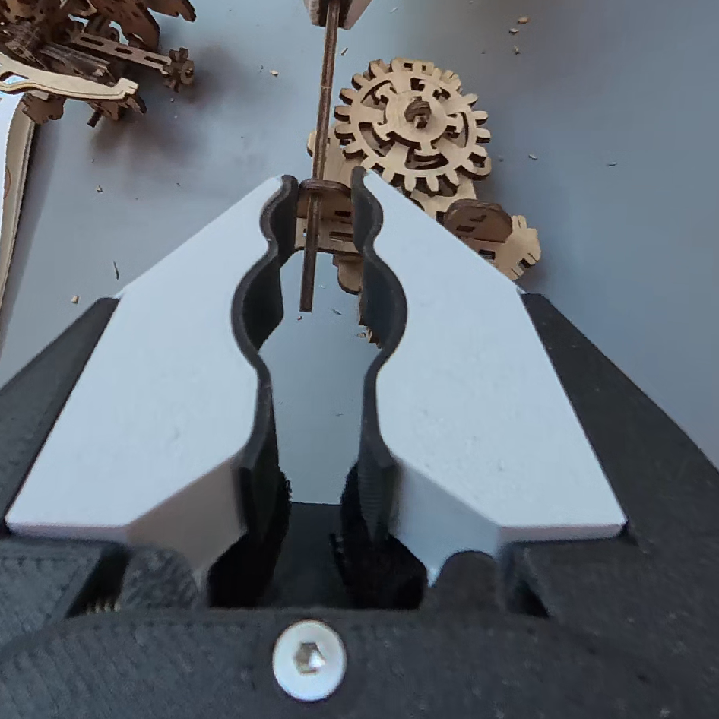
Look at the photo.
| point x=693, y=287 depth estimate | 0.164 m. |
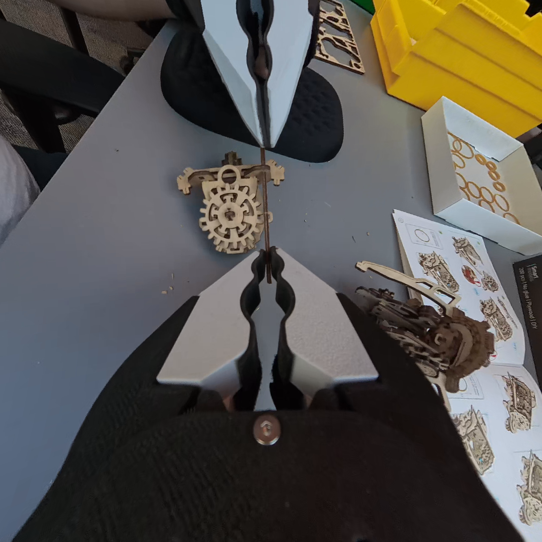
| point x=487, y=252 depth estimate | 0.287 m. |
